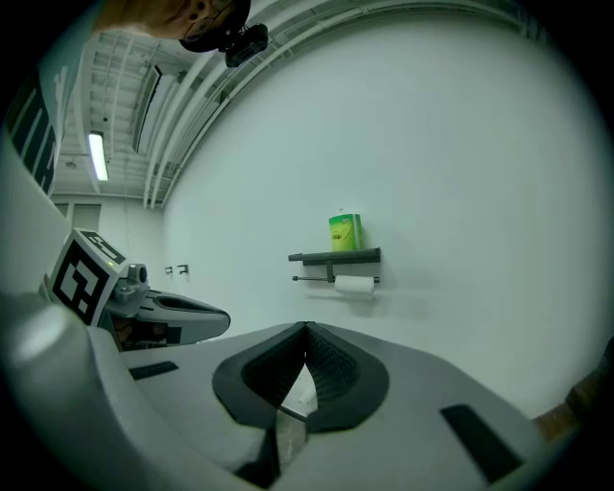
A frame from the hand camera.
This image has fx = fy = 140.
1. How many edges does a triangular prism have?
Nine edges
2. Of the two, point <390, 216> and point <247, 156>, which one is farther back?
Point <247, 156>.
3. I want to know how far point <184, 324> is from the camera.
4.4 in.
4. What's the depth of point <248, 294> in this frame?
30.1 in.
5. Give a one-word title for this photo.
Gripper
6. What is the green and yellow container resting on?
A dark wall shelf
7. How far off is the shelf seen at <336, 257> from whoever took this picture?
15.9 in.
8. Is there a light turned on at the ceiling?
Yes, a long light is glowing on the ceiling at the left.
